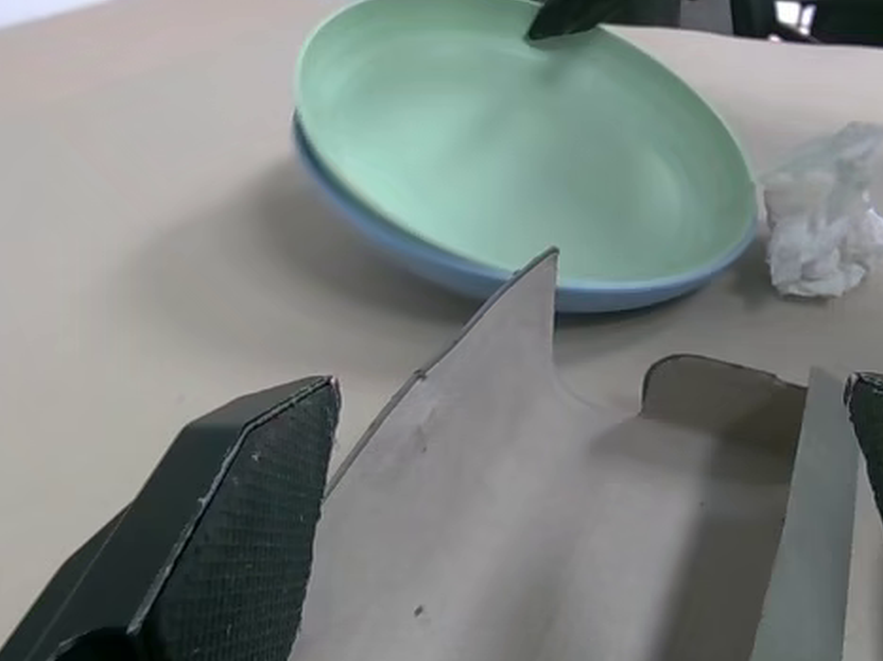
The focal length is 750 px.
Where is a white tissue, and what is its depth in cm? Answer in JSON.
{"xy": [829, 237], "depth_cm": 27.8}
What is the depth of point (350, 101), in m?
0.283
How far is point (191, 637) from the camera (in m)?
0.061
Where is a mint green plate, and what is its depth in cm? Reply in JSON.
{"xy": [502, 148], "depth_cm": 31.9}
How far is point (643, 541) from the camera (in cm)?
18.5
